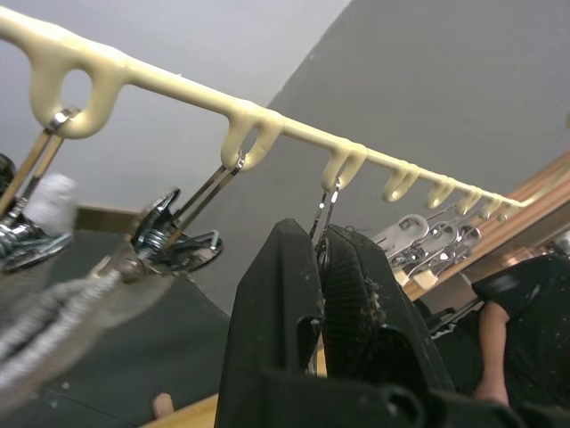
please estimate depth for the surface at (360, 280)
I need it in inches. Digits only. 2.8
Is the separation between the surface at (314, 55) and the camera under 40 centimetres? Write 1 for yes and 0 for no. 0
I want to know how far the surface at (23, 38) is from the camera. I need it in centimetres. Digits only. 7.7
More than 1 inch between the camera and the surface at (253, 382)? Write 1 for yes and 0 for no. 1
